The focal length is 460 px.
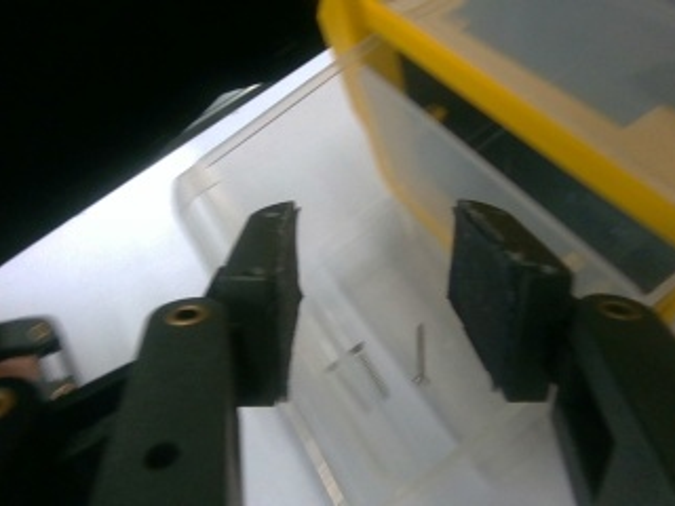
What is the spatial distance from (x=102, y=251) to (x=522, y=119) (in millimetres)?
266

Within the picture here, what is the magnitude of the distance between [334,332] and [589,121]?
6.10 inches

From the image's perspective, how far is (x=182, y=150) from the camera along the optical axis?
31.8cm

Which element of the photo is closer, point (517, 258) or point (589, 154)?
point (517, 258)

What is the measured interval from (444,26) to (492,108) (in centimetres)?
2.9

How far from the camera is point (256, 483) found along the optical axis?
0.20 m

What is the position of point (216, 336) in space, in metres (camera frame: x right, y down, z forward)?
(-0.018, 0.012, 0.068)

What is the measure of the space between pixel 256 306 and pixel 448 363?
0.15 m

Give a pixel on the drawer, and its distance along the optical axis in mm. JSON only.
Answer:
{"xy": [393, 306], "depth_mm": 225}

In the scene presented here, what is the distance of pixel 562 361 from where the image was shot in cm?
7.6

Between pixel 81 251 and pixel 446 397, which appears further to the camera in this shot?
pixel 81 251

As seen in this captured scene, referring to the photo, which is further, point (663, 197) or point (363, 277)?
point (363, 277)

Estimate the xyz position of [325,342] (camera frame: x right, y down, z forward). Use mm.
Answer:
(-6, 44, 225)

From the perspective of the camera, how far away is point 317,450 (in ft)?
0.66

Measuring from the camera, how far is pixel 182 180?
0.502ft

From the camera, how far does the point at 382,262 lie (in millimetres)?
238

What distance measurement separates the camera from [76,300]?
0.28 meters

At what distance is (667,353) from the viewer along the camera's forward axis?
0.206 feet
